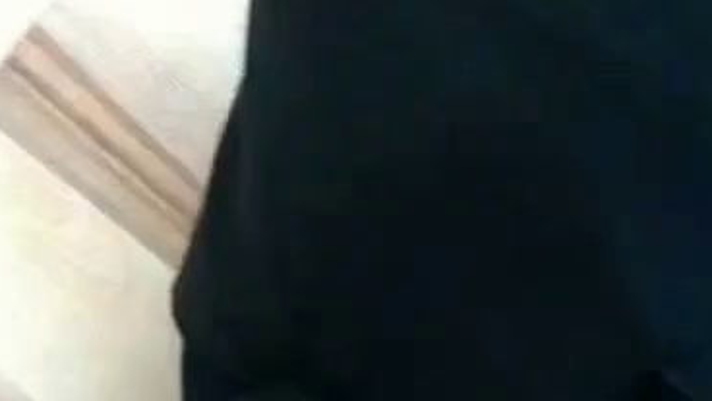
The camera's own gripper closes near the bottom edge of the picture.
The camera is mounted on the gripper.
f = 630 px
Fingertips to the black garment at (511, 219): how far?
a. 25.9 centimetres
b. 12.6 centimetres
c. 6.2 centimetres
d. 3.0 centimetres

d.

